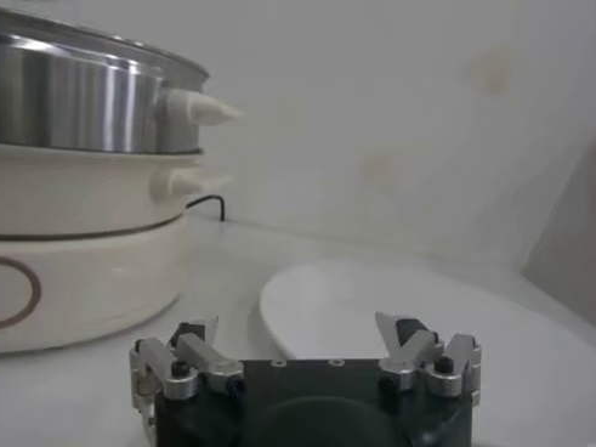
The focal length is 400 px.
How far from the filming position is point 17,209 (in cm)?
23.9

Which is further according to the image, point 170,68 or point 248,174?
point 248,174

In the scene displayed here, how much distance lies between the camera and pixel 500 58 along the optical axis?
67.6 cm

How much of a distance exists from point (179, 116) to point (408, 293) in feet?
1.12

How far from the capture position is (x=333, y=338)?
1.191ft

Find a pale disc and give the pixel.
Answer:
(398, 310)

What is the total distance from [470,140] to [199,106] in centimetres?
54.9

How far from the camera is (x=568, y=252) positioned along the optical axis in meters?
0.73

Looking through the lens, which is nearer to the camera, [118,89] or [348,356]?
[118,89]

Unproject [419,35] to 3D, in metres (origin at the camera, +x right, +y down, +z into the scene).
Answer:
(0.200, -0.310, 0.675)

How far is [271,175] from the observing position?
0.72 metres

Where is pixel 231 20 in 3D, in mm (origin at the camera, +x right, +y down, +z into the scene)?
(-115, -346, 681)

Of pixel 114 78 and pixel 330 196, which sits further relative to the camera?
pixel 330 196

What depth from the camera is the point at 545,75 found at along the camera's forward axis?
678 mm

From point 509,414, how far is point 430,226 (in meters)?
0.46

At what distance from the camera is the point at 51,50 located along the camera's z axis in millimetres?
232

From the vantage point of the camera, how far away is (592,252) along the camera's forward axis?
2.381 ft

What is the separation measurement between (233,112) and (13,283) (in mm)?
206
